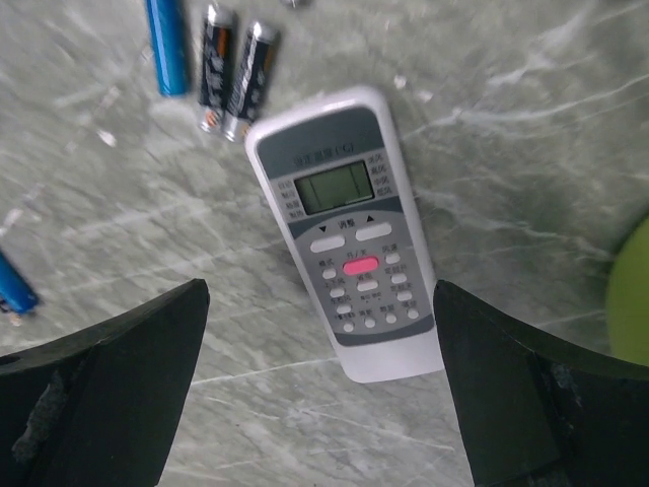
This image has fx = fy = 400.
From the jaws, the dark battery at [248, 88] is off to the left as seen in the photo.
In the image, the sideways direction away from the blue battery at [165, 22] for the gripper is right.
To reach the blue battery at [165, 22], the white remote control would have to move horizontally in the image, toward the left.
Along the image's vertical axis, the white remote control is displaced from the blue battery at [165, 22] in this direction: down.
